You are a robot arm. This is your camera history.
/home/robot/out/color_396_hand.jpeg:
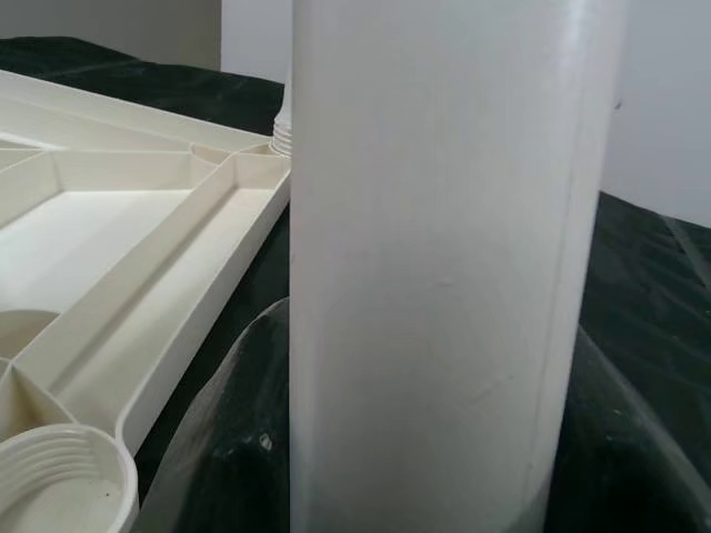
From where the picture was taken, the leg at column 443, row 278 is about 5.4 cm away.
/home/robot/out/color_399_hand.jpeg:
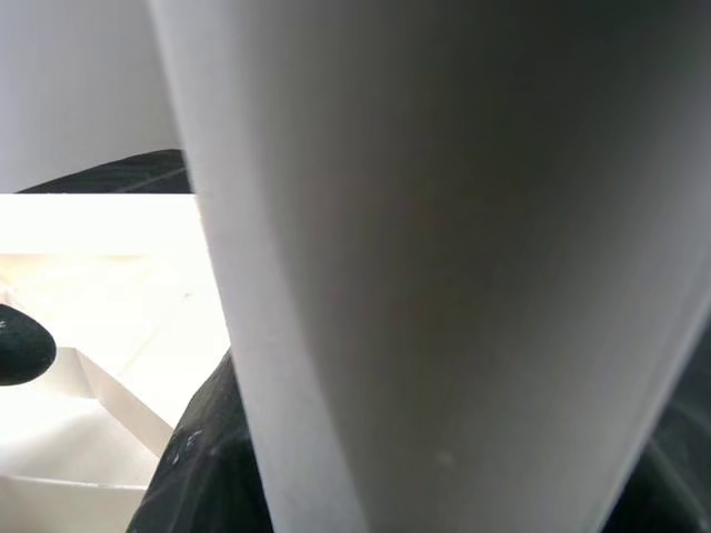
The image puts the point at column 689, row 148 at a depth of 4.4 cm.
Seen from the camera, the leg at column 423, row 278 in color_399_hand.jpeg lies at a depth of 4.9 cm.
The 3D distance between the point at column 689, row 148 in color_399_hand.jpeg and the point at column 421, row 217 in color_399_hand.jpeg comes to 2.7 cm.
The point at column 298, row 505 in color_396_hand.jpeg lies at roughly 6.1 cm from the camera.
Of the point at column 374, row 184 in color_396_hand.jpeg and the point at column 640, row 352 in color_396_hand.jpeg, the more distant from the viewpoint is the point at column 640, row 352 in color_396_hand.jpeg.
